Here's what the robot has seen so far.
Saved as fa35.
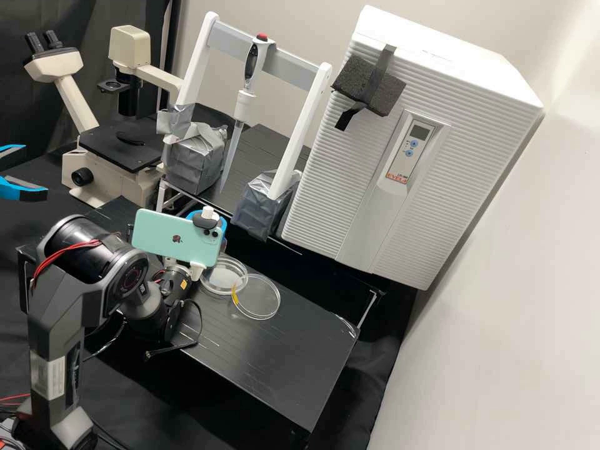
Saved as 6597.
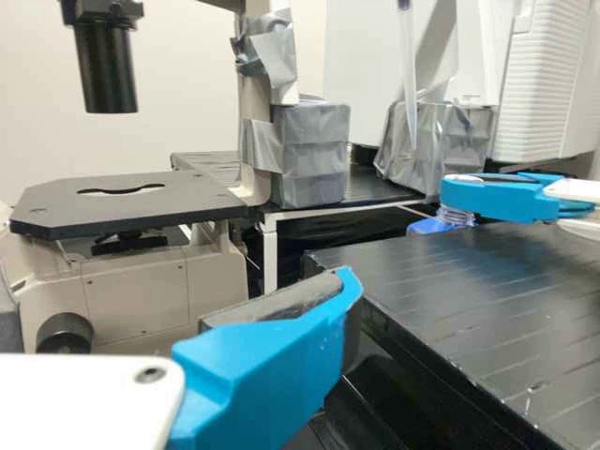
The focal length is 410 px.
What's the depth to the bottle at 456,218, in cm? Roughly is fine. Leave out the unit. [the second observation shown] 42
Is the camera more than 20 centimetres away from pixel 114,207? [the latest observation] Yes.
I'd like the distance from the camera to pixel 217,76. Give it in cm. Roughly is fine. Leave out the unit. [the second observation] 114
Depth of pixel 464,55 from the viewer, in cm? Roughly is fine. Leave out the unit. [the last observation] 51
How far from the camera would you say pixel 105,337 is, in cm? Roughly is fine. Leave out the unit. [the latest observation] 38
